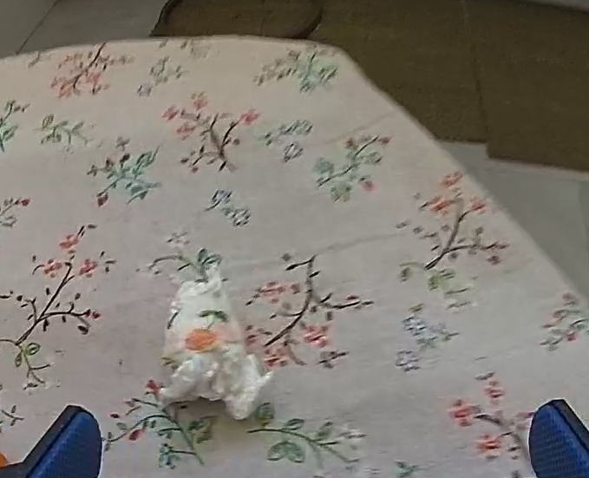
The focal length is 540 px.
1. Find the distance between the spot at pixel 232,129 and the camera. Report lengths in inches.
11.3 in
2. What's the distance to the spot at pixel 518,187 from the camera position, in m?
0.587 m
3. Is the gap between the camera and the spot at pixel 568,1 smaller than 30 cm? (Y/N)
N
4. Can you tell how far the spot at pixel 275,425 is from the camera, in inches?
8.2 in
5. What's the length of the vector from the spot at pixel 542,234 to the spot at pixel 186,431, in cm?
47.7 cm
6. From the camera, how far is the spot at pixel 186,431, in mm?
207 mm
